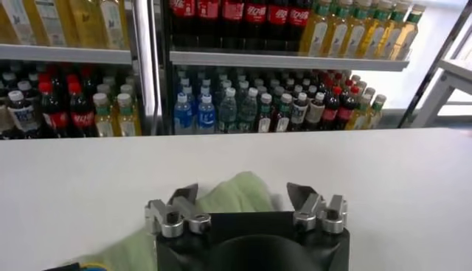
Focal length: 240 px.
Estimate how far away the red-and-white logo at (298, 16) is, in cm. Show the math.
Physical span ≈ 6.0 cm
Edges: (289, 15), (307, 18)
Span in the image = sqrt((307 - 289)^2 + (18 - 15)^2) = 18 px
Distance from the camera = focal length * physical span / span in the image = 240 * 6.0 / 18 = 80.0 cm
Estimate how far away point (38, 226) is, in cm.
17.5
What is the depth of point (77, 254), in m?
0.16
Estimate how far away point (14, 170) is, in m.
0.21
